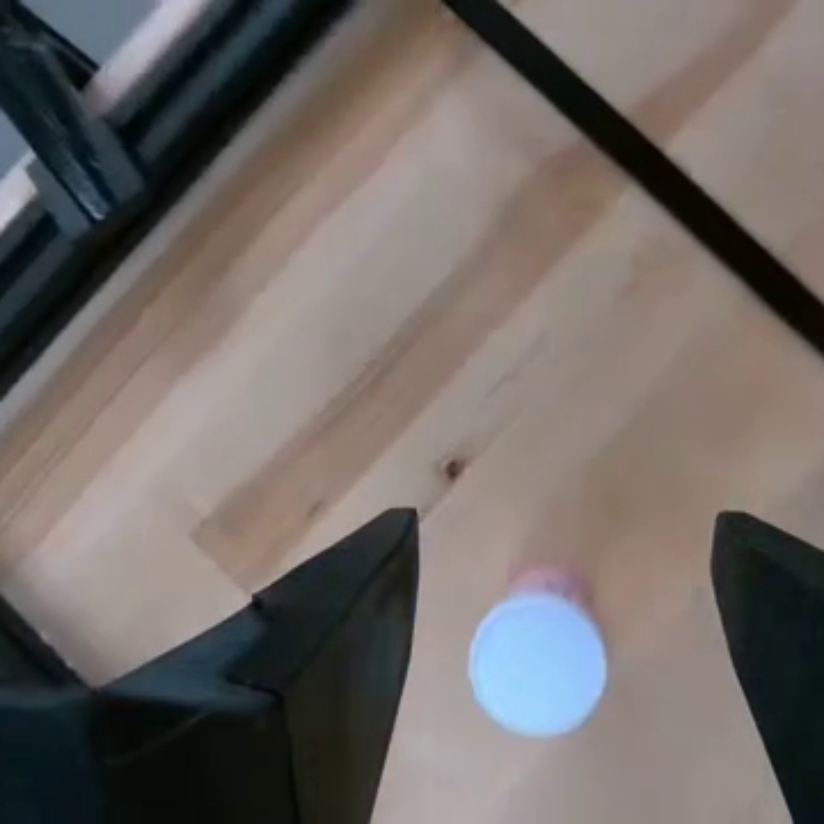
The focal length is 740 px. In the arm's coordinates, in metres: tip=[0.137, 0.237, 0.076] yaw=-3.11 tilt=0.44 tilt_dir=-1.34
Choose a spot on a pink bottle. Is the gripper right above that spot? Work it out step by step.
Pink bottle: pixel (536, 664)
Going straight down, the gripper lands at: (583, 515)
Error right in the picture ≈ -0.009 m
Error up in the picture ≈ -0.026 m
Picture right, in the arm's axes = (cos(yaw), sin(yaw)) = (cos(-3.11), sin(-3.11)) = (-1.000, -0.032)
Picture up, in the arm's axes = (-sin(yaw), cos(yaw)) = (0.032, -1.000)
Move = error right * picture right + error up * picture up = -0.009 * (-1.000, -0.032) + (-0.026) * (0.032, -1.000) = (0.008, 0.026) m
New position = tip + move = (0.137, 0.237) + (0.008, 0.026) = (0.145, 0.263) m
Distance to move = sqrt(0.008^2 + 0.026^2) = 0.027 m
Lined up (within 0.02 m)? 0.027 >= 0.02, so no
